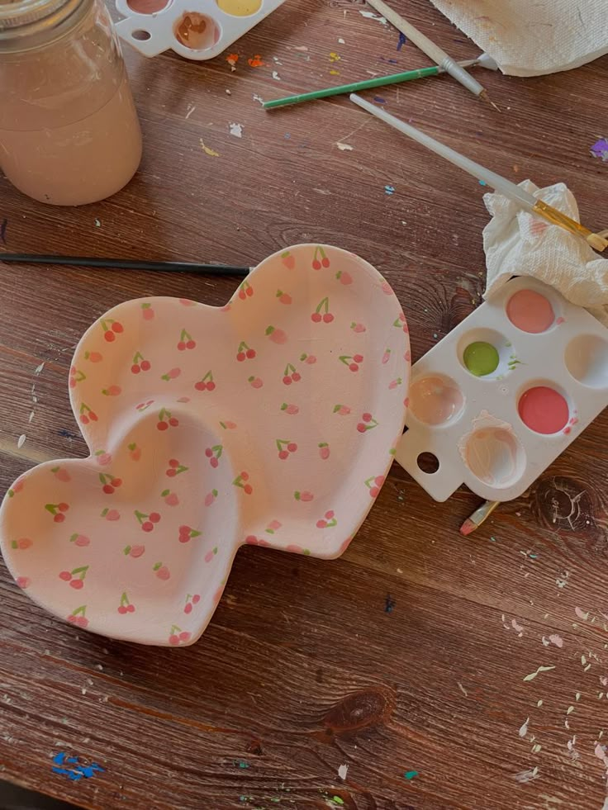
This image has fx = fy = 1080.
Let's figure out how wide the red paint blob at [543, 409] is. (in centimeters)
3 cm.
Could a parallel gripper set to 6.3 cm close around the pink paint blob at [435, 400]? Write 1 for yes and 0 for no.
1
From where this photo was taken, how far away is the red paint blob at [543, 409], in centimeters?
59 cm.
